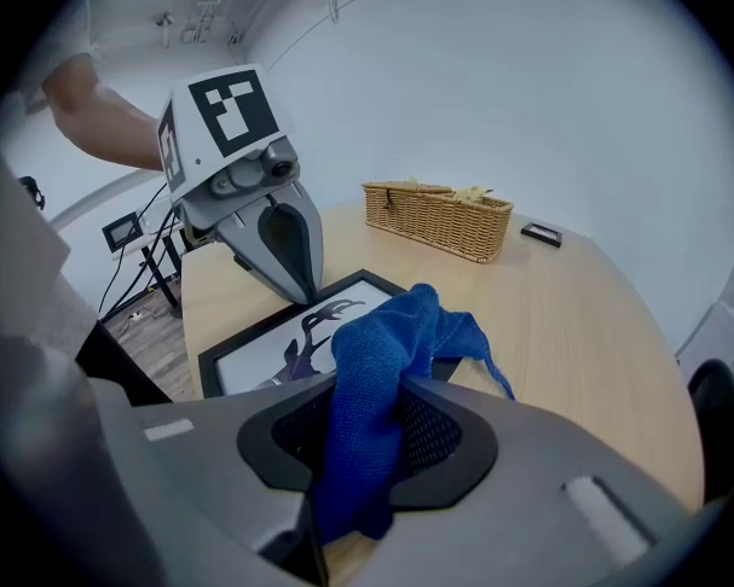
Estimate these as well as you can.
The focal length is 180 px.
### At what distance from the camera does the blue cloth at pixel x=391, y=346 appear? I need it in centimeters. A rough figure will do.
approximately 10 centimeters

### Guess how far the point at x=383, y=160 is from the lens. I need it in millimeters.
approximately 902 millimeters

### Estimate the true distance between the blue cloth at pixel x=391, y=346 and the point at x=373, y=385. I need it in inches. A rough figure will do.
approximately 1 inch

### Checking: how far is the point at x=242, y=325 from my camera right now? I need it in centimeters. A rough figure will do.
approximately 18 centimeters

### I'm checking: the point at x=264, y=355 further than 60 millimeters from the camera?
yes

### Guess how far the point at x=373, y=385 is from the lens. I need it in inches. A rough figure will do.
approximately 3 inches

